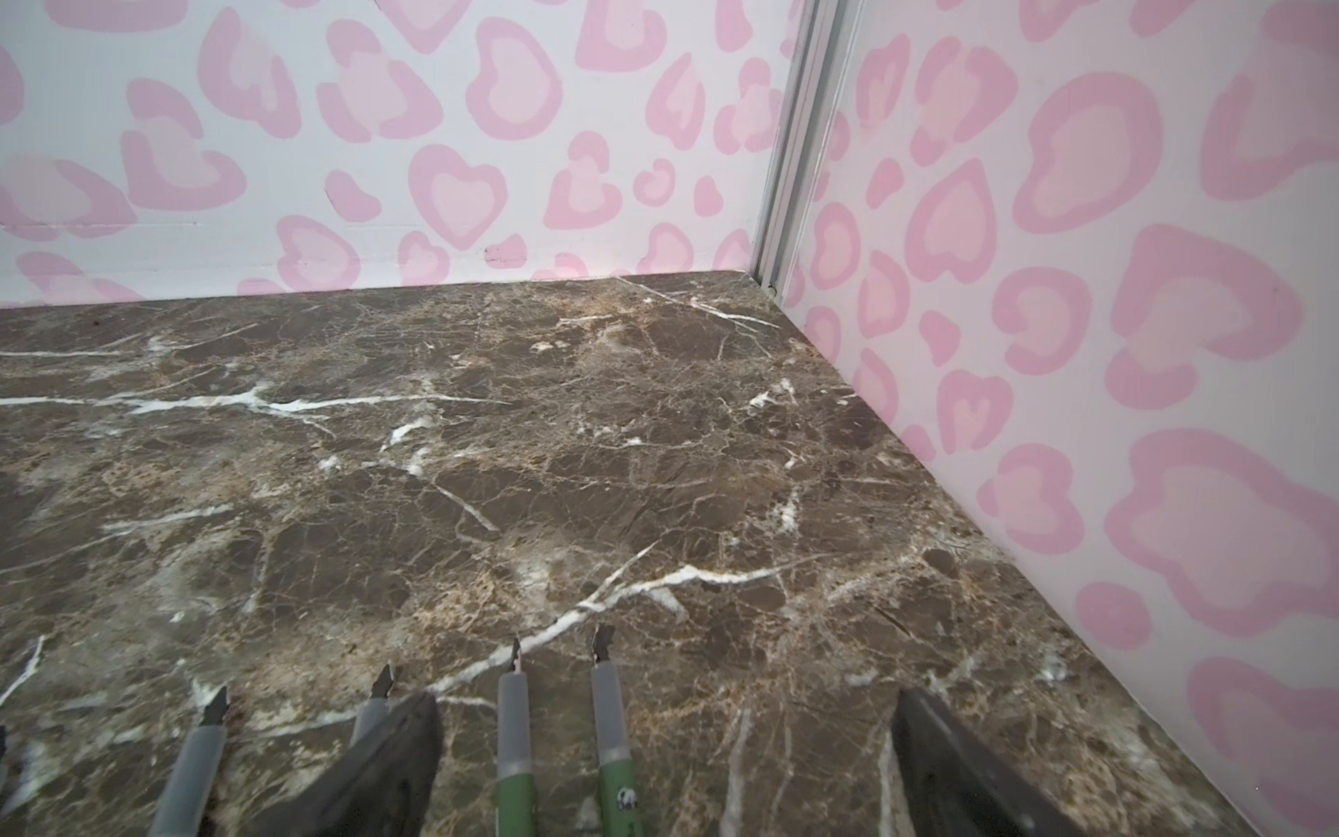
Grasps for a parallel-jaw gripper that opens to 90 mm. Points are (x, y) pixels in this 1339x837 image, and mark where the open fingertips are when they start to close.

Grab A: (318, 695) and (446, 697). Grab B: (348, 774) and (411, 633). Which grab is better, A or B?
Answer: A

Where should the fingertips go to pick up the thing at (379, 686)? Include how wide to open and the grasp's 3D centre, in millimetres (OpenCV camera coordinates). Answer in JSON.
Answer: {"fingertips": [[321, 706], [437, 695]], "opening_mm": 39, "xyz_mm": [-102, 95, 169]}

